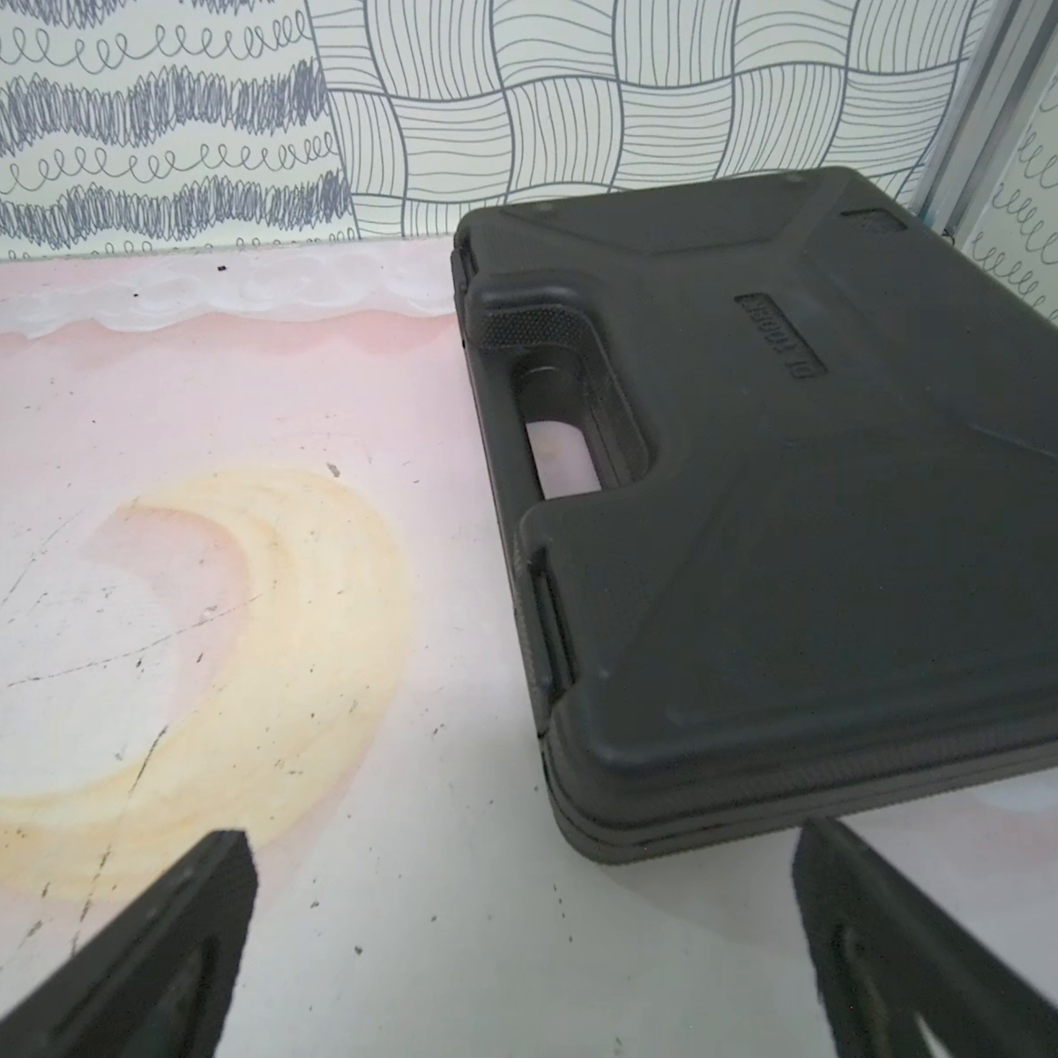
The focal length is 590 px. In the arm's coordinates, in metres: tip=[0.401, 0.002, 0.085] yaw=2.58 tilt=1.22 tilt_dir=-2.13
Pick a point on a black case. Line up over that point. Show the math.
Black case: at (909, 570)
Going straight down, the gripper lands at: (526, 946)
Error right in the picture ≈ 0.087 m
Error up in the picture ≈ 0.055 m
Picture right, in the arm's axes = (cos(yaw), sin(yaw)) = (cos(2.58), sin(2.58)) = (-0.846, 0.533)
Picture up, in the arm's axes = (-sin(yaw), cos(yaw)) = (-0.533, -0.846)
Move = error right × picture right + error up × picture up = 0.087 × (-0.846, 0.533) + 0.055 × (-0.533, -0.846) = (-0.103, 0.000) m
New position = tip + move = (0.401, 0.002) + (-0.103, 0.000) = (0.298, 0.002) m
Distance to move = √((-0.103)² + 0.000²) = 0.103 m
Lined up already (within 0.02 m)? 0.103 ≥ 0.02, so no
